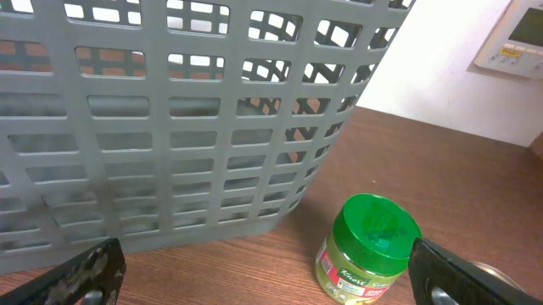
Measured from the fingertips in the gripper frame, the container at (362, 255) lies three inches to the right, three inches down and three inches forward.
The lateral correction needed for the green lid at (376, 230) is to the right.
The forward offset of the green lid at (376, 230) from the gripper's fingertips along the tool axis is four inches.
